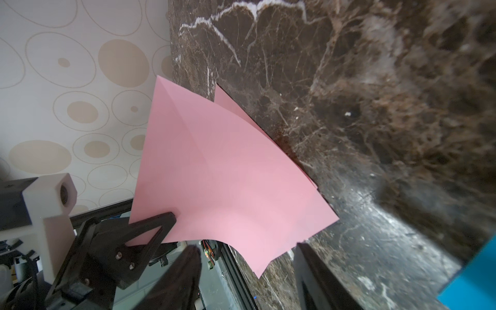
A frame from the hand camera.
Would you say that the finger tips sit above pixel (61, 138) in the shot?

No

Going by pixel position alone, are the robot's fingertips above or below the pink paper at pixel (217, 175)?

Below

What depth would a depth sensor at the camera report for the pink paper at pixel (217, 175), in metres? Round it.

Approximately 0.19 m

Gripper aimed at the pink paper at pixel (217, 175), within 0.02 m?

No

